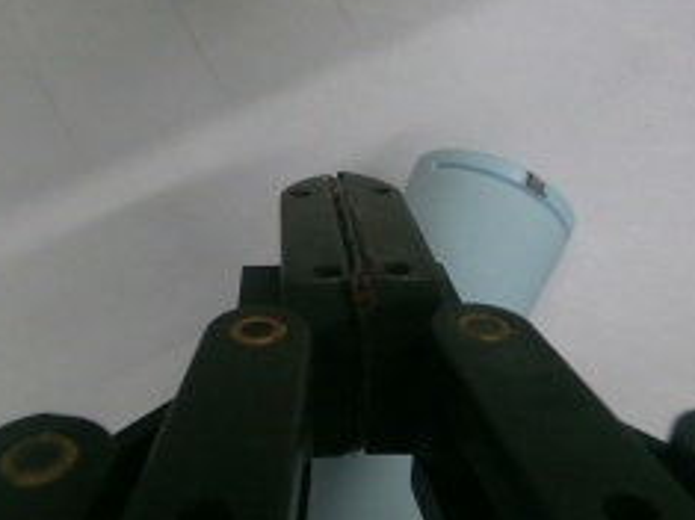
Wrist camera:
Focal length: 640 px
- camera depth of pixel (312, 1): 0.133 meters.
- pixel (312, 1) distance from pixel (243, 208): 0.045 meters.
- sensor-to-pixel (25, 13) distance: 0.121 meters.
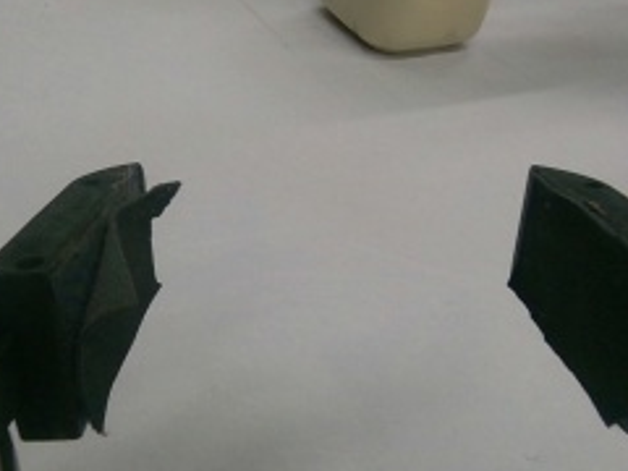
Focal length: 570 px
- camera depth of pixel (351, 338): 0.177 meters.
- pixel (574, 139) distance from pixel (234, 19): 0.196 meters.
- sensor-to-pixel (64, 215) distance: 0.086 meters.
